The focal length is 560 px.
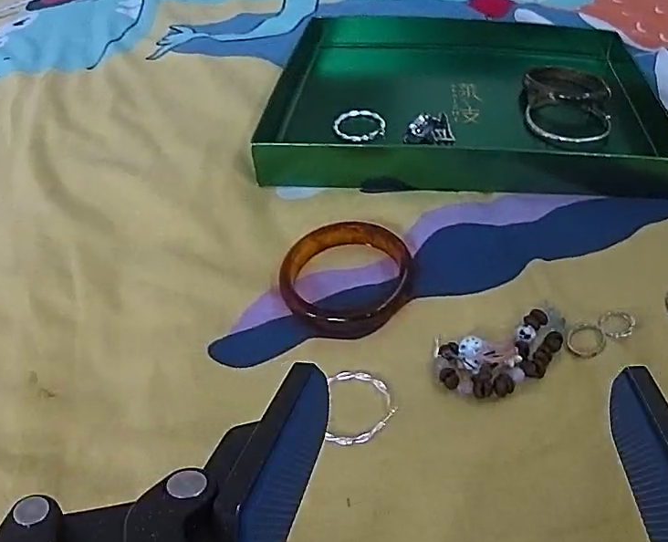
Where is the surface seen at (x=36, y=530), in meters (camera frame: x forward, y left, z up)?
(0.071, 0.048, -0.039)

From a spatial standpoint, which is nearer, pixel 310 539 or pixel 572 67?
pixel 310 539

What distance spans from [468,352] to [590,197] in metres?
0.16

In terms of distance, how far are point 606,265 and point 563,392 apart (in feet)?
0.31

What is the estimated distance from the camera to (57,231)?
0.37 m

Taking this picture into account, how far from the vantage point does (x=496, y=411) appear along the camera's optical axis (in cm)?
25.2

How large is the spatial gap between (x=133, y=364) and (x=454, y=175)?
0.23 metres

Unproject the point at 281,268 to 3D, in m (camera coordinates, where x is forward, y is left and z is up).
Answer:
(0.319, 0.030, 0.001)

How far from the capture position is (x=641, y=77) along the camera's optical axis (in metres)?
0.40

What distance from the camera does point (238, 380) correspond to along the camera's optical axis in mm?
283

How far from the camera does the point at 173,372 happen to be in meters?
0.29

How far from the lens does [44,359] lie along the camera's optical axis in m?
0.30

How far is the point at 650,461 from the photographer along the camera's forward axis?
82 mm

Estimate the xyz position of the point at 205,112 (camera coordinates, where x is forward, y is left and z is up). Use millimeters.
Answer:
(455, 112, 129)

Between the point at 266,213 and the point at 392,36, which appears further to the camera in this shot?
the point at 392,36

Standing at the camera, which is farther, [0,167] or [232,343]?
[0,167]

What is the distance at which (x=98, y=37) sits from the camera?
0.62m

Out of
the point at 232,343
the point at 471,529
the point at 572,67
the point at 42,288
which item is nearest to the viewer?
the point at 471,529

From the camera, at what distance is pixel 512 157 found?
336 millimetres

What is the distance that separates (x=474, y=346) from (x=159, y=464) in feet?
0.54

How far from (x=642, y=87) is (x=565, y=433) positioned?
12.47 inches

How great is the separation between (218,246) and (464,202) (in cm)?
15.8

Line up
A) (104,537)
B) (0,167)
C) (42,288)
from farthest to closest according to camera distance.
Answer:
(0,167)
(42,288)
(104,537)
